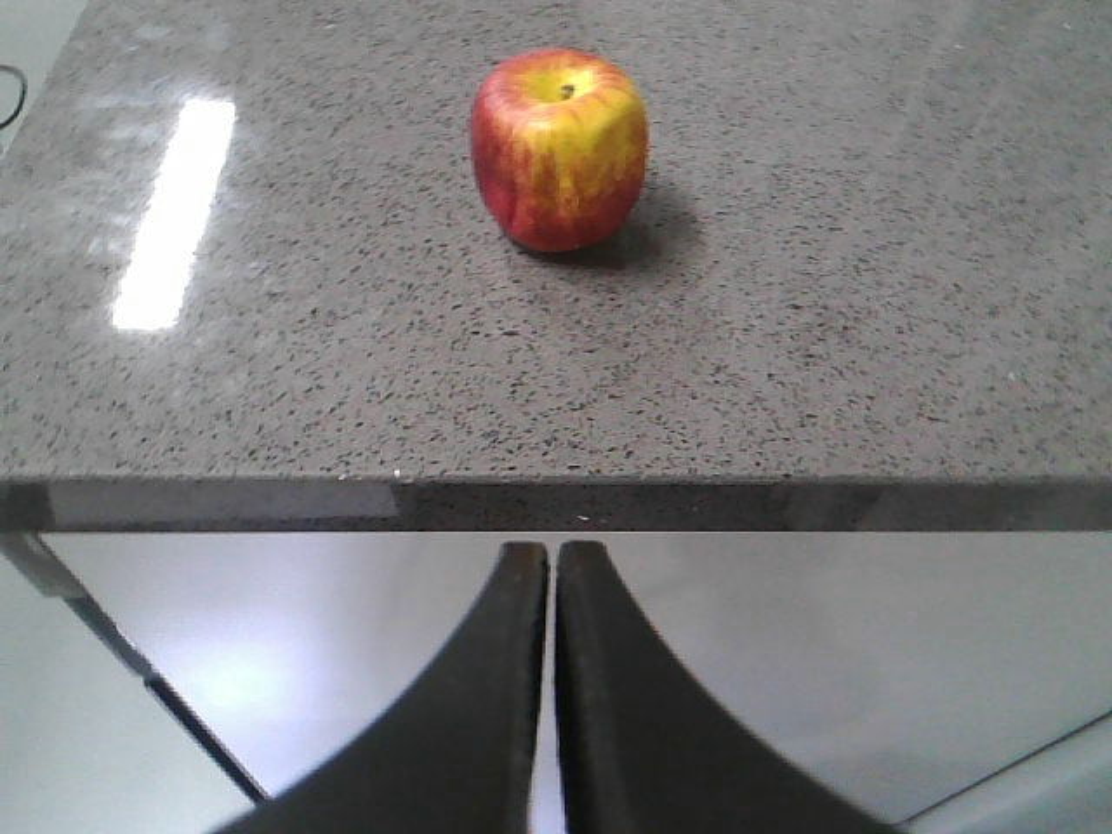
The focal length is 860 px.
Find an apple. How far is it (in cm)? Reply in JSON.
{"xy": [558, 117], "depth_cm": 31.6}
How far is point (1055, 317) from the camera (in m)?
0.367
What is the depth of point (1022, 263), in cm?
38.6
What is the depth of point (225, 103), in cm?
41.2
